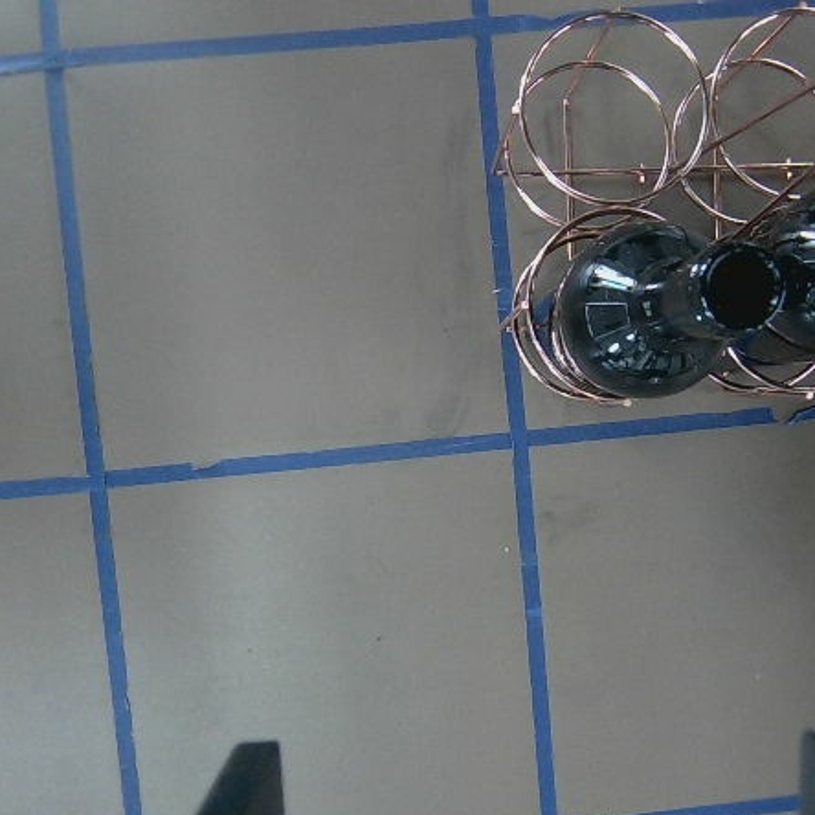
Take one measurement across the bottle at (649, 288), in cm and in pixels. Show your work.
True size ~ 6.7 cm
Opposite edges: (602, 235), (715, 363)
Size in pixels = sqrt((715 - 602)**2 + (363 - 235)**2) = 171 px
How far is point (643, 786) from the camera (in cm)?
51.7
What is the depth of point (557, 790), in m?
0.514
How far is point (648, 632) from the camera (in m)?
0.512
